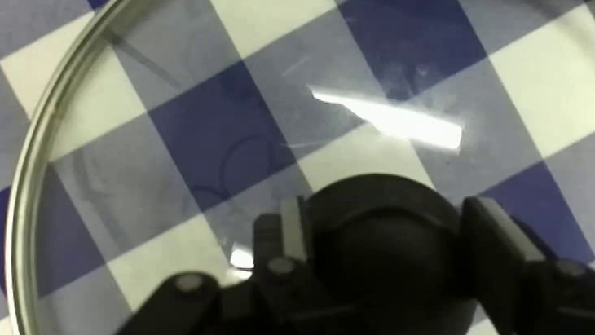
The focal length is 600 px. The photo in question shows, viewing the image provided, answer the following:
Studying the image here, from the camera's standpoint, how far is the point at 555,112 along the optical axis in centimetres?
22.6

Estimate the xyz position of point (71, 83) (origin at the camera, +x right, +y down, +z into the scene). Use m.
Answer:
(-0.080, -0.030, 0.208)

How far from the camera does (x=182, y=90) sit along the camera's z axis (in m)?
0.219

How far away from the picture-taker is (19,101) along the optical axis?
0.219 m

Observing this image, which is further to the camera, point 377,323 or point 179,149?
point 179,149

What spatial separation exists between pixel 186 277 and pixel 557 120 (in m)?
0.165

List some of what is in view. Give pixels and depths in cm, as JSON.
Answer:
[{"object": "lid", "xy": [403, 30], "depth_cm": 22.3}, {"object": "dark knob", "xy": [383, 227], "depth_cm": 15.6}]

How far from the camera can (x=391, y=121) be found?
224 mm

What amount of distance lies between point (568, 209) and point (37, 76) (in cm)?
20.4

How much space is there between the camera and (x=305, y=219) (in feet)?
0.501

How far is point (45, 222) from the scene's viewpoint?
21.8cm

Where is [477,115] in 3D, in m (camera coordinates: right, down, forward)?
(0.066, -0.019, 0.225)

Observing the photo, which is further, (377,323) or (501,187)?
(501,187)

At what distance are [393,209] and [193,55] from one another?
0.102m

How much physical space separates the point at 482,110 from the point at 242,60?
9.1cm

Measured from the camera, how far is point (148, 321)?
0.106 metres

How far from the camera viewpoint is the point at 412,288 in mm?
153
